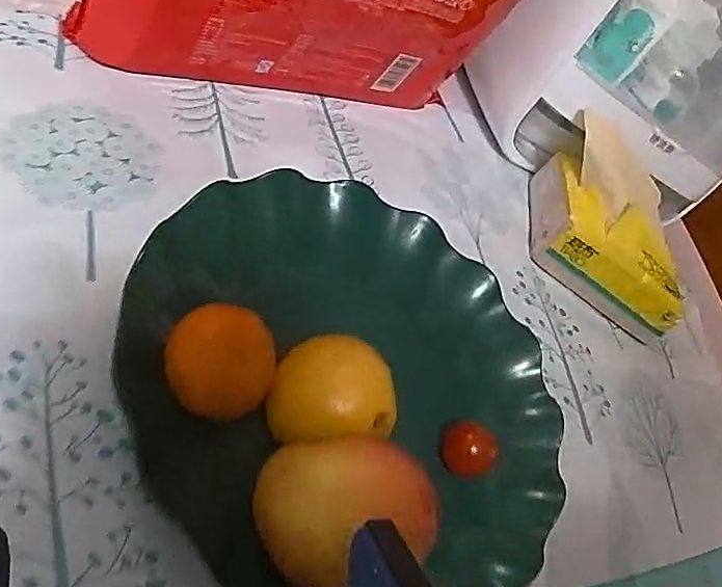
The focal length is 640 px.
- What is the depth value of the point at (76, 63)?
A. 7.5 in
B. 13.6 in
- B.
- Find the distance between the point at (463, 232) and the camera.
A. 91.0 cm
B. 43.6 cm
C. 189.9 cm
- B.
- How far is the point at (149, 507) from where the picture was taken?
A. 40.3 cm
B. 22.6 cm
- B.
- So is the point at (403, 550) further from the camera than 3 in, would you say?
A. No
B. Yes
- B.
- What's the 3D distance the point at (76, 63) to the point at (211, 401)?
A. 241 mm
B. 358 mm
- A.
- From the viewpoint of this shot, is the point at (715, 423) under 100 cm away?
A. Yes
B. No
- A.
